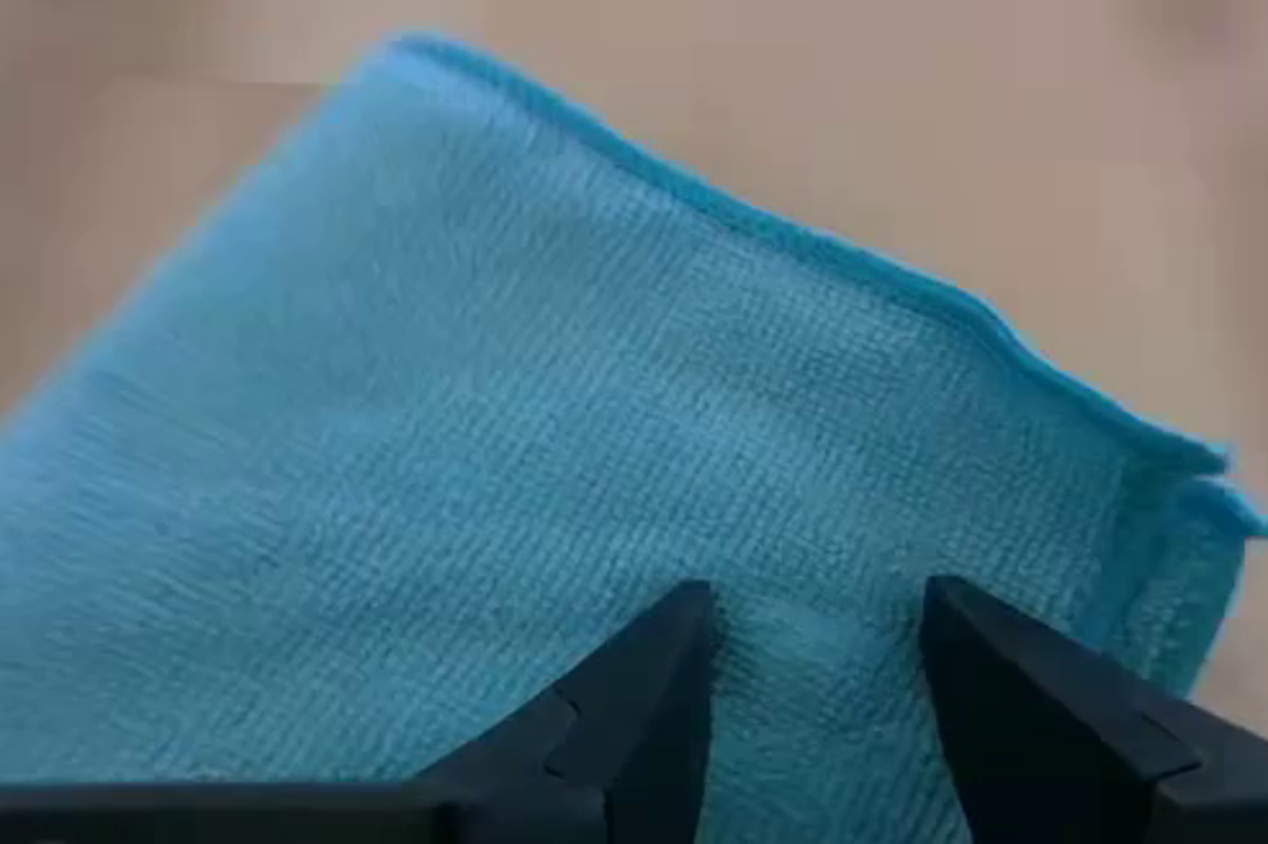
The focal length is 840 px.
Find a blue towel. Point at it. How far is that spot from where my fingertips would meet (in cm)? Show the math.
Where the fingertips would meet: pixel (815, 618), depth ≈ 11.0 cm
Blue towel: pixel (500, 387), depth ≈ 11.9 cm
Ahead = object depth − fingertip depth = 11.9 − 11.0 = 0.9 cm
Right of the fingertips ≈ -4.4 cm
Down from the fingertips ≈ -3.1 cm
Straight-line distance = √(ahead² + right² + down²) = √(0.9² + (-4.4)² + (-3.1)²) = 5.5 cm
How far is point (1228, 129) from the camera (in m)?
0.14
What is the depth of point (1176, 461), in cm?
11.7
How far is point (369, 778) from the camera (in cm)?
10.0
